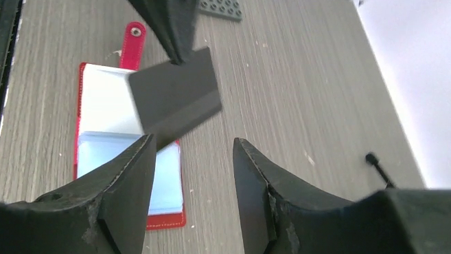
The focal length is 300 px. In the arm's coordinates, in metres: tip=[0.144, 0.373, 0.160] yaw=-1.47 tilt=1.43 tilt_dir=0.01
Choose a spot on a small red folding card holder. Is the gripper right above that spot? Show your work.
Small red folding card holder: at (168, 221)
Spot straight below the gripper: (105, 199)
Gap right in the picture ≈ 0.060 m
Gap up in the picture ≈ -0.014 m
Picture right, in the arm's axes = (cos(yaw), sin(yaw)) = (cos(-1.47), sin(-1.47)) = (0.101, -0.995)
Picture up, in the arm's axes = (-sin(yaw), cos(yaw)) = (0.995, 0.101)
Move = gap right × picture right + gap up × picture up = 0.060 × (0.101, -0.995) + (-0.014) × (0.995, 0.101) = (-0.008, -0.061) m
Target = tip + move = (0.144, 0.373) + (-0.008, -0.061) = (0.136, 0.312) m
Distance to move = √((-0.008)² + (-0.061)²) = 0.062 m
Lined up (within 0.02 m)? 0.062 ≥ 0.02, so no
